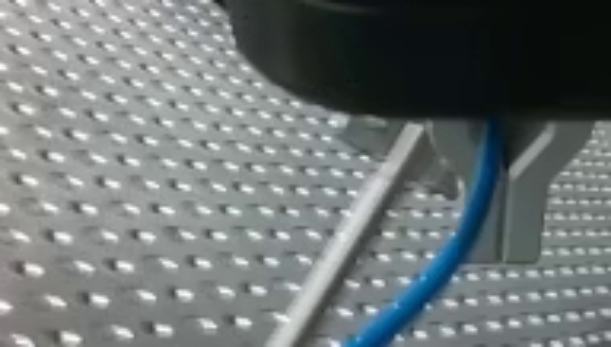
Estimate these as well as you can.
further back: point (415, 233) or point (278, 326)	Point (415, 233).
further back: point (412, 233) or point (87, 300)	Point (412, 233).
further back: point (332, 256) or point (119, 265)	Point (119, 265).
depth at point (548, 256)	0.450 m.
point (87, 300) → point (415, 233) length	0.164 m.
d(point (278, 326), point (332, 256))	0.110 m.
